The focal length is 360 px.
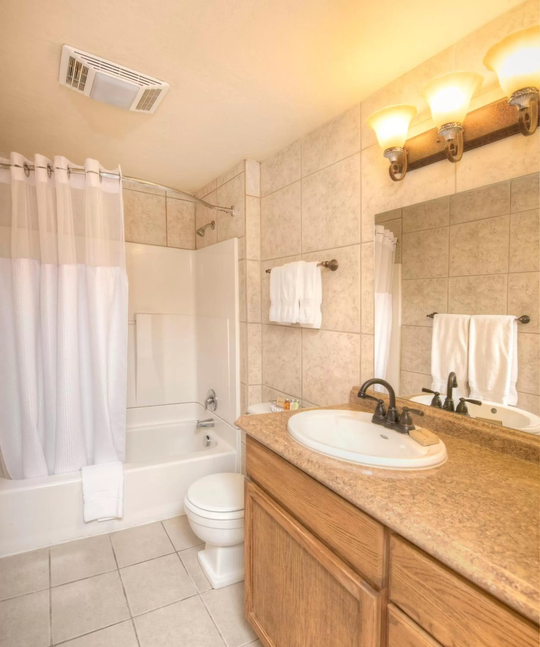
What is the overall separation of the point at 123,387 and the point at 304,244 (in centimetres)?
133

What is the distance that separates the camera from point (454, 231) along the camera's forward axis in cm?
126

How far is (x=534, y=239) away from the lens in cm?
105

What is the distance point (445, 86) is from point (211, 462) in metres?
2.21

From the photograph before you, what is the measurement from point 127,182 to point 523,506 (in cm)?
298

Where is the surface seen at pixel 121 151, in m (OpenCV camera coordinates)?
(-0.91, -1.06, 2.21)

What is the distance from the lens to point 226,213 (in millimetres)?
2551

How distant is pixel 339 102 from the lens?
166cm

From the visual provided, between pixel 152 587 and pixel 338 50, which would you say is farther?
pixel 152 587

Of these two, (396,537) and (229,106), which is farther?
(229,106)

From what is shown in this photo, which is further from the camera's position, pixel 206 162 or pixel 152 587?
pixel 206 162

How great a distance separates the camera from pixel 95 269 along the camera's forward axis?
1.99 metres

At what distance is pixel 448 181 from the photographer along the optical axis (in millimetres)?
1292

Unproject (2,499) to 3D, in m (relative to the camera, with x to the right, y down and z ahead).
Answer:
(-1.35, 0.88, 1.81)

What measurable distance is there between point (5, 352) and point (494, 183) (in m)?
2.33

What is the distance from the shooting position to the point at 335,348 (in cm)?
180

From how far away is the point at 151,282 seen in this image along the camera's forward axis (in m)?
2.90

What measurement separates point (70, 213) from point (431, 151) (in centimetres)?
178

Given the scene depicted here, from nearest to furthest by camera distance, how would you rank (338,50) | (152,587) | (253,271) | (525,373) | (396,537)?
1. (396,537)
2. (525,373)
3. (338,50)
4. (152,587)
5. (253,271)

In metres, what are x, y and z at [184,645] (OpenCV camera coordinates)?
(-0.33, 1.24, 1.39)

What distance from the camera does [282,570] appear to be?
1145 millimetres

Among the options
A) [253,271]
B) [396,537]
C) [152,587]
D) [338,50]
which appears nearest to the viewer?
[396,537]

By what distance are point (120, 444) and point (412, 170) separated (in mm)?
2084
